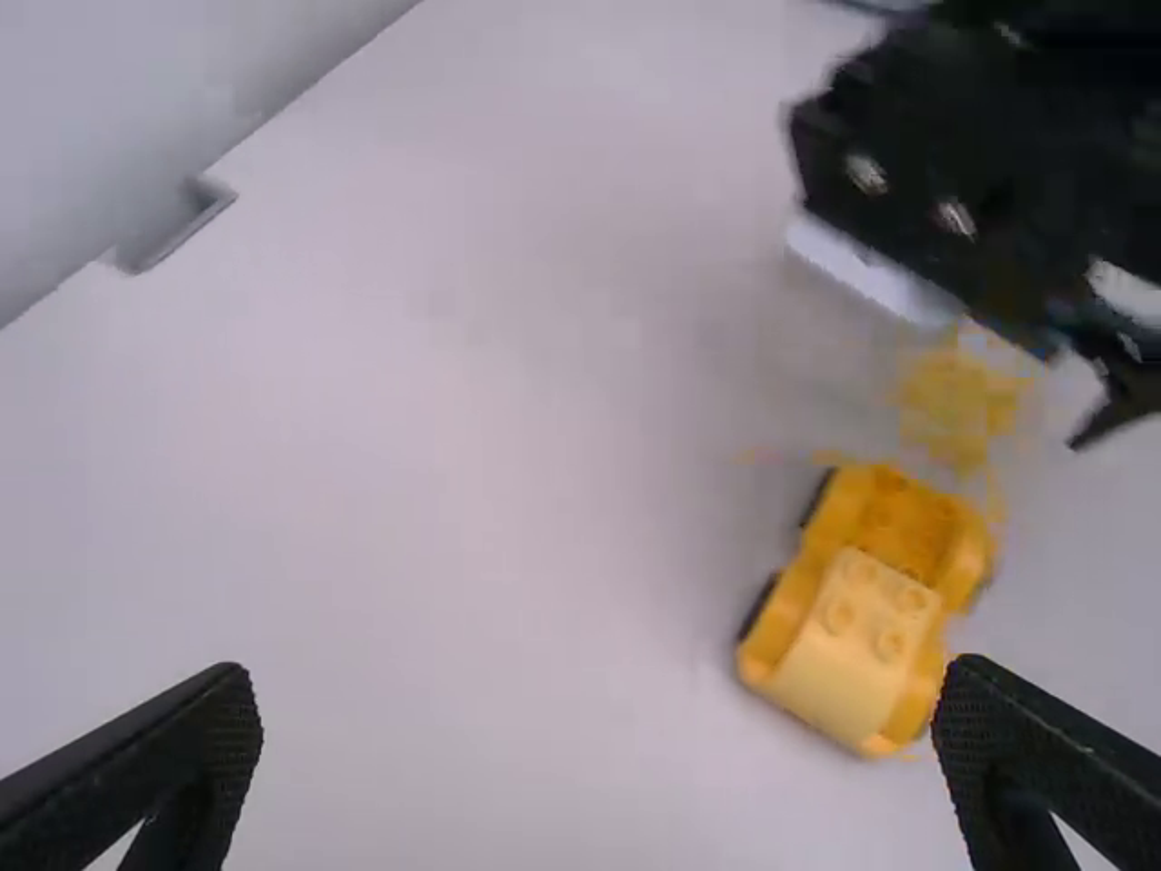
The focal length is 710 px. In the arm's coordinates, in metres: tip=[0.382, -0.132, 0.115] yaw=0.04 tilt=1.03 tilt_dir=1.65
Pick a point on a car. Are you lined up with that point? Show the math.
Car: at (853, 626)
Going straight down, the gripper lands at: (631, 809)
Gap right in the picture ≈ 0.068 m
Gap up in the picture ≈ 0.043 m
Picture right, in the arm's axes = (cos(yaw), sin(yaw)) = (cos(0.04), sin(0.04)) = (0.999, 0.040)
Picture up, in the arm's axes = (-sin(yaw), cos(yaw)) = (-0.040, 0.999)
Move = gap right × picture right + gap up × picture up = 0.068 × (0.999, 0.040) + 0.043 × (-0.040, 0.999) = (0.066, 0.046) m
Goal = tip + move = (0.382, -0.132) + (0.066, 0.046) = (0.448, -0.086) m
Length of the move = √(0.066² + 0.046²) = 0.080 m
Lined up (within 0.02 m)? 0.080 ≥ 0.02, so no
